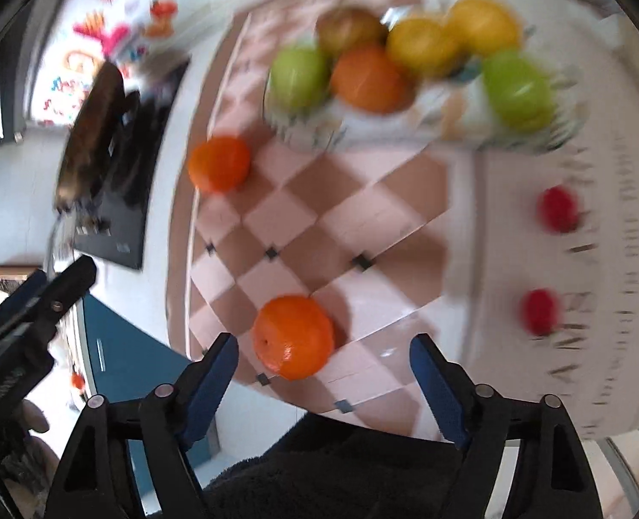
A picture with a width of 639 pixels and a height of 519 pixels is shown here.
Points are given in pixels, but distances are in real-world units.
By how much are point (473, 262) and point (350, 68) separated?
15.6 centimetres

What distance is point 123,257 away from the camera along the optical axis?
0.38 meters

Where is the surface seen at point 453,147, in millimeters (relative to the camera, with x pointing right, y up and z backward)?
(99, 84, -166)

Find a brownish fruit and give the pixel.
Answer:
(351, 28)

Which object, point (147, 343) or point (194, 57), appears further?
point (147, 343)

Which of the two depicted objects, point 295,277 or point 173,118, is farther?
point 173,118

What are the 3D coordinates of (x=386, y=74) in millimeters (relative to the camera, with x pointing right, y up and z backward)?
(43, 121, -137)

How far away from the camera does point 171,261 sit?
1.001 ft

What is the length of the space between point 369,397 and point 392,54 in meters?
0.26

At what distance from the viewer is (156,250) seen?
328 millimetres

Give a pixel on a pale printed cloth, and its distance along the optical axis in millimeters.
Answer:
(509, 254), 148 millimeters

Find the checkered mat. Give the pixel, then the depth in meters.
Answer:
[325,216], 0.211 meters

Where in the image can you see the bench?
[176,118]

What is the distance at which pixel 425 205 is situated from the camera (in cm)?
17.6

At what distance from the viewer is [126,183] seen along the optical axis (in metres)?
0.38

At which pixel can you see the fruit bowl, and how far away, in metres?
(308,126), 0.206 metres

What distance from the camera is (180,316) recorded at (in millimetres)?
294

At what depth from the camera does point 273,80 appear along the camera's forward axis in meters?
0.17

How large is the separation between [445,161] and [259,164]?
0.559 ft

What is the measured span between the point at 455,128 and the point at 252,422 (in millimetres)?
1571

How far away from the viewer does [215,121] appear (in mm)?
282

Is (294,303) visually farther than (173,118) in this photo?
No
